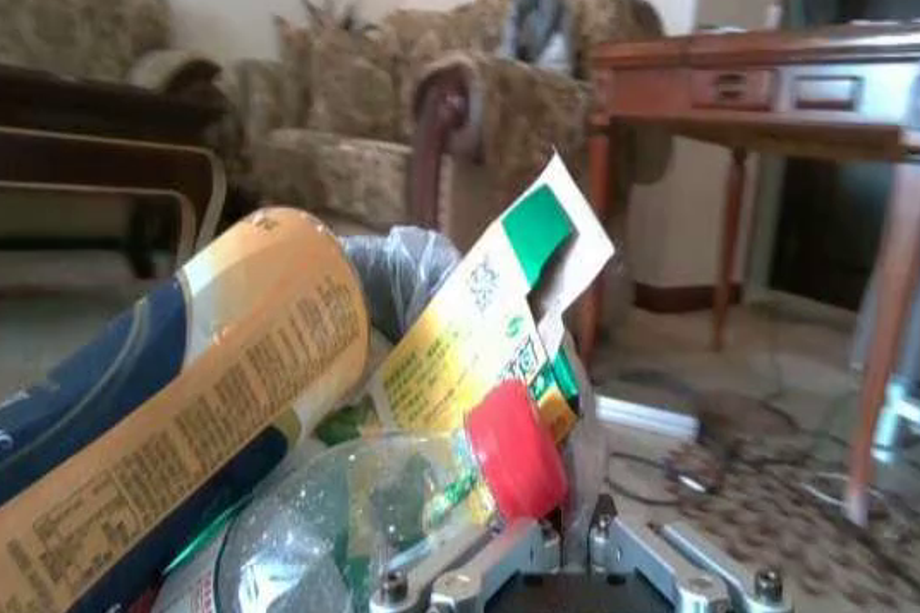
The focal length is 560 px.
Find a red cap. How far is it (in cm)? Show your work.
Location: (517, 454)
Opposite edges: (481, 466), (552, 436)
Span in pixels = sqrt((552 - 481)**2 + (466 - 436)**2) = 77 px
Physical span ~ 2.2 cm
Distance from the camera = focal length * physical span / span in pixels = 560 * 2.2 / 77 = 16.0 cm
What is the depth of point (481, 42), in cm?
234.9
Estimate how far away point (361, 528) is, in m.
0.168
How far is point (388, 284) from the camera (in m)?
0.233
